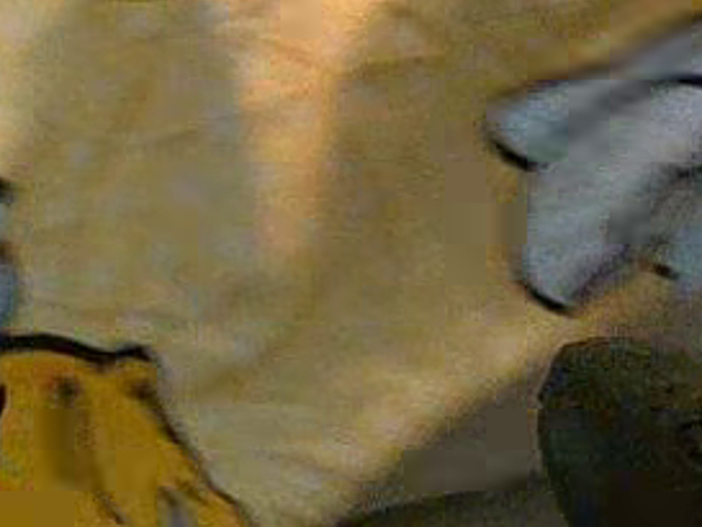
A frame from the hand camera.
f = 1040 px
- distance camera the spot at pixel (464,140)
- 41.1cm.
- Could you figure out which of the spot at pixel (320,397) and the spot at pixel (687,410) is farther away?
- The spot at pixel (320,397).
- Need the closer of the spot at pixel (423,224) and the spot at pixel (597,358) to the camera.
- The spot at pixel (597,358).
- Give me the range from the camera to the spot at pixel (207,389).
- 40.1cm.
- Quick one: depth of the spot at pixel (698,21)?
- 42.9cm.
